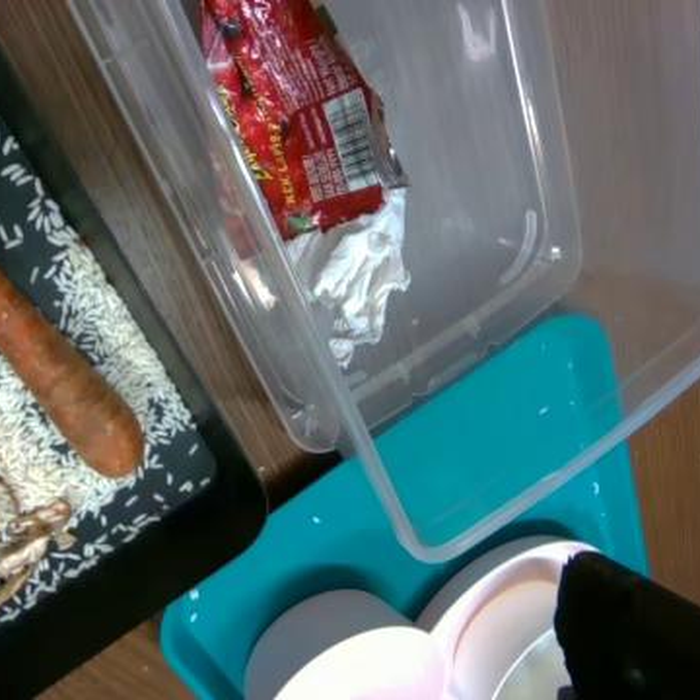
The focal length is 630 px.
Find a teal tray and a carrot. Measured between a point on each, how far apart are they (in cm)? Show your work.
Teal tray: at (327, 547), depth ≈ 35.5 cm
Carrot: at (82, 401), depth ≈ 24.4 cm
Difference in the image plane ≈ 14.0 cm
Depth difference = 35.5 - 24.4 = 11.1 cm
Total distance = sqrt(difference in the image plane^2 + depth difference^2) = sqrt(14.0^2 + 11.1^2) = 17.9 cm
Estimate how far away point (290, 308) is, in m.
0.19
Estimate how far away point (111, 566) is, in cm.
30.1
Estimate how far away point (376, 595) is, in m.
0.38
